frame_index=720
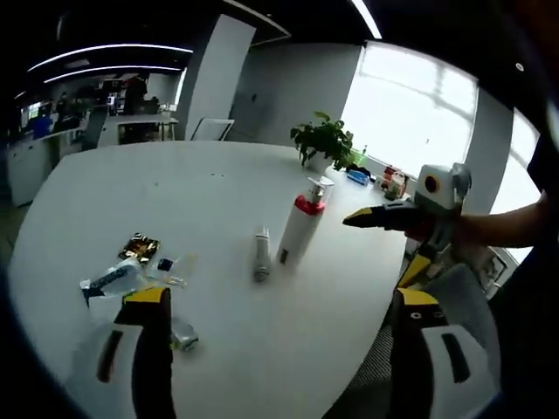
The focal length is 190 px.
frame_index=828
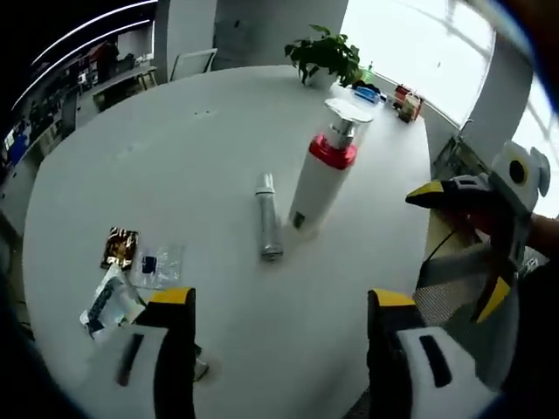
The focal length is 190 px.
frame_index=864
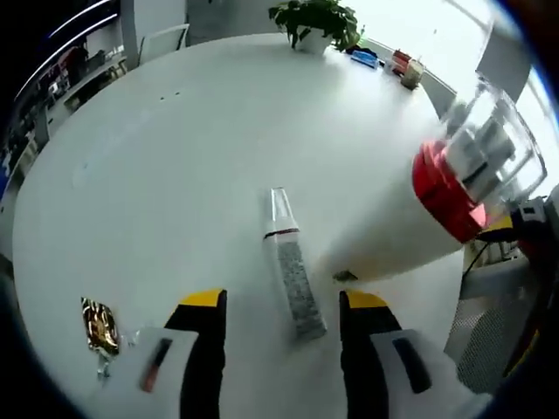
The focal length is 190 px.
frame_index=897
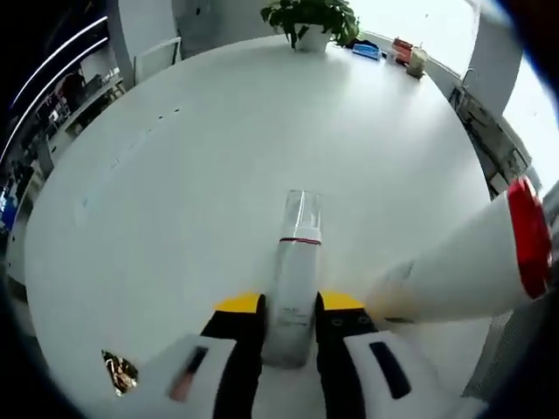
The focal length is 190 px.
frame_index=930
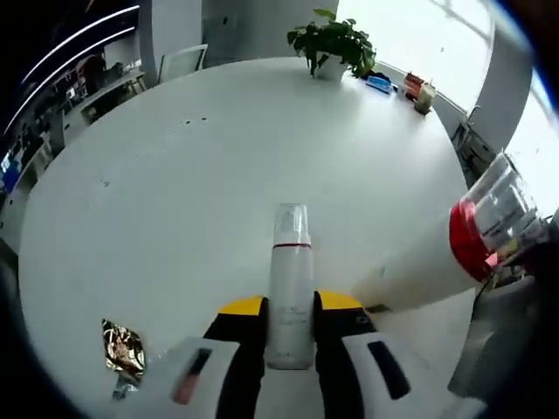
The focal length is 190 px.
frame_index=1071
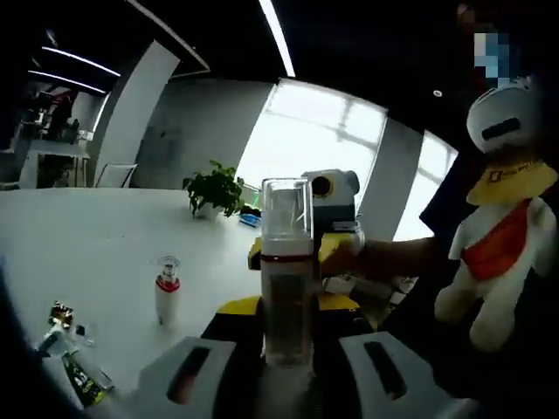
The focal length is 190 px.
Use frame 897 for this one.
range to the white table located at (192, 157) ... 19.6 centimetres
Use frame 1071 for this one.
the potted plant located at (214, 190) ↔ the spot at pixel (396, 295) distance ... 269.9 centimetres
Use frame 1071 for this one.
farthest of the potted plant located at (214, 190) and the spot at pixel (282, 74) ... The spot at pixel (282, 74)
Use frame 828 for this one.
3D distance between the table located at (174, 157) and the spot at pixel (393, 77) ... 239.5 centimetres
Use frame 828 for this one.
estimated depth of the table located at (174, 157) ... 29.6 centimetres
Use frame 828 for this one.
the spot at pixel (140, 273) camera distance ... 16.7 centimetres
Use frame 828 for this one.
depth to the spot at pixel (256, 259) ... 21.2 centimetres
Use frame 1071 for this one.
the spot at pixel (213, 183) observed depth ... 96.9 centimetres
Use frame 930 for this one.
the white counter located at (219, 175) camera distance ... 22.9 centimetres
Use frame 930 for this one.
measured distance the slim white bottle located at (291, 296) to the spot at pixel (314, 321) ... 2.0 centimetres
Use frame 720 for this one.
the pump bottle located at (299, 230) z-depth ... 26.7 centimetres
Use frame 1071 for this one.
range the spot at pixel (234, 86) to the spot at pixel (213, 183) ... 253.0 centimetres
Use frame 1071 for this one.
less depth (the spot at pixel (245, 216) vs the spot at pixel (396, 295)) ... The spot at pixel (245, 216)
